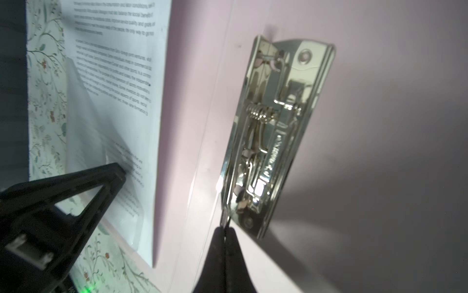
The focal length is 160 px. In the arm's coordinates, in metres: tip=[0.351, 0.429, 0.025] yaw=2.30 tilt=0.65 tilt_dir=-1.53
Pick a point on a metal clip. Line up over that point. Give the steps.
Metal clip: at (273, 127)
Spot straight below the gripper: (232, 227)
Gap right in the picture ~ 0.026 m
Gap up in the picture ~ 0.059 m
Picture right, in the arm's axes = (cos(yaw), sin(yaw)) = (cos(2.30), sin(2.30)) = (-0.666, 0.746)
Picture up, in the arm's axes = (-sin(yaw), cos(yaw)) = (-0.746, -0.666)
Move = gap right * picture right + gap up * picture up = 0.026 * (-0.666, 0.746) + 0.059 * (-0.746, -0.666) = (-0.061, -0.020) m
Goal = tip + move = (0.351, 0.429) + (-0.061, -0.020) = (0.290, 0.409) m
Length of the move = sqrt((-0.061)**2 + (-0.020)**2) = 0.064 m
Already lined up (within 0.02 m)? 0.064 >= 0.02, so no
